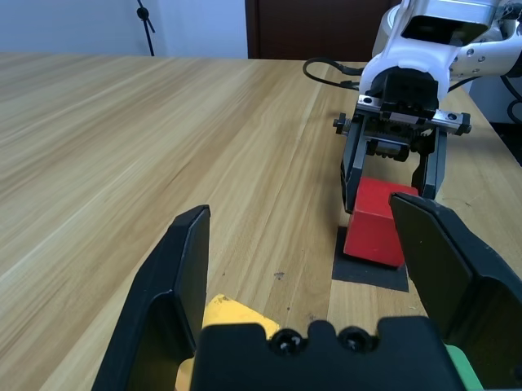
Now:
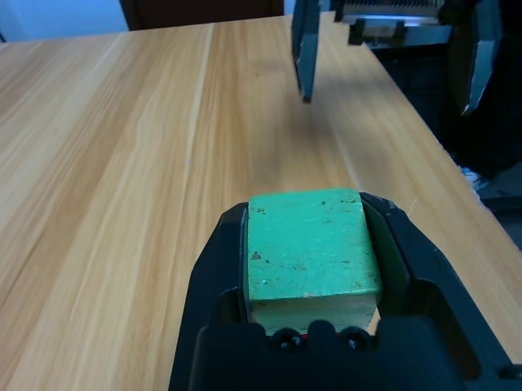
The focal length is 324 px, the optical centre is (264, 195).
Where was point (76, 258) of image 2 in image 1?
[212, 176]
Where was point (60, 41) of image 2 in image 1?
[211, 60]
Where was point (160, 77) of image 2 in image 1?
[282, 90]
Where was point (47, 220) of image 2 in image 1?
[194, 154]
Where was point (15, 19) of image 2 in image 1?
[166, 54]
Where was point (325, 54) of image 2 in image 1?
hidden
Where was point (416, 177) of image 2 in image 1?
[487, 179]
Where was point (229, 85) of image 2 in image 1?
[337, 101]
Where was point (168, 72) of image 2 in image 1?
[289, 88]
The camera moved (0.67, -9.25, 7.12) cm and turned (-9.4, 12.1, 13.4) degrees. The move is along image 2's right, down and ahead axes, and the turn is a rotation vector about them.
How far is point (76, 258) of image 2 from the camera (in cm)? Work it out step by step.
Same point in image 1: (212, 176)
Lens distortion: small
Corrected for the turn = (212, 176) rotated by (9.4, -12.1, -13.4) degrees = (127, 141)
Shift in y = 141 − 258 = -117 px
Pixels from centre = 141 − 195 = -54 px
Depth = (focal length × move down − pixels from centre × move ahead) ÷ shift = (324 × (-9.25) − (-54) × 7.12) ÷ (-117) = (-2997 − (-384.48)) ÷ (-117) = -2612.52 ÷ (-117) = 22.3 cm
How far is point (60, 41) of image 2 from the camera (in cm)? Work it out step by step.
Same point in image 1: (211, 60)
Lens distortion: small
Corrected for the turn = (211, 60) rotated by (9.4, -12.1, -13.4) degrees = (86, 8)
Shift in y = 8 − 41 = -33 px
Pixels from centre = 8 − 195 = -187 px
Depth = (focal length × move down − pixels from centre × move ahead) ÷ shift = (324 × (-9.25) − (-187) × 7.12) ÷ (-33) = (-2997 − (-1331.44)) ÷ (-33) = -1665.56 ÷ (-33) = 50.5 cm
